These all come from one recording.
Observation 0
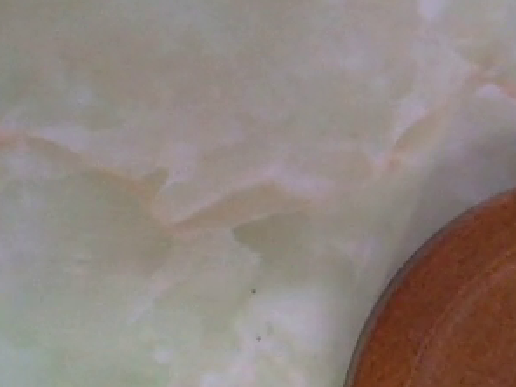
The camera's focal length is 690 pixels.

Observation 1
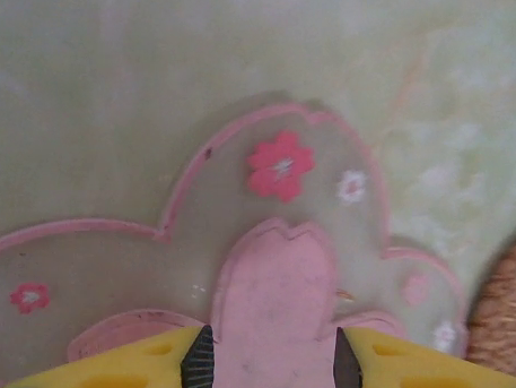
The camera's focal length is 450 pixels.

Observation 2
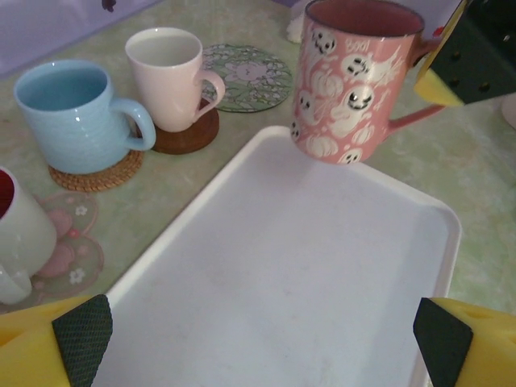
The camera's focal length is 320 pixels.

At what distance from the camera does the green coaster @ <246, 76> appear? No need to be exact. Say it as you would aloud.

Fifty-one centimetres.

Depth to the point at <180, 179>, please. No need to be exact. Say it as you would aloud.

Thirty-eight centimetres.

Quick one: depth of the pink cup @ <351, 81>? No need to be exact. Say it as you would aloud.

Twenty-three centimetres.

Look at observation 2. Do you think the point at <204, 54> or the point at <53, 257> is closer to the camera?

The point at <53, 257>.

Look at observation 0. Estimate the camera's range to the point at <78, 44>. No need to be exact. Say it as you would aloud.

Fourteen centimetres.

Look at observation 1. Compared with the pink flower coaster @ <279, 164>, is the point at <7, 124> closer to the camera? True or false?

True.

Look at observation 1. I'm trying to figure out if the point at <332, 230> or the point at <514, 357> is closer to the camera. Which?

The point at <332, 230>.

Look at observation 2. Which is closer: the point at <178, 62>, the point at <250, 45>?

The point at <178, 62>.

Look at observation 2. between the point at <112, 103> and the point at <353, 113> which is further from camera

The point at <112, 103>.

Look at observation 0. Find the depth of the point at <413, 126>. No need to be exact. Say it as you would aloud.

Fourteen centimetres.

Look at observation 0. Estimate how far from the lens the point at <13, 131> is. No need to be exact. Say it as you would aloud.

Fourteen centimetres.

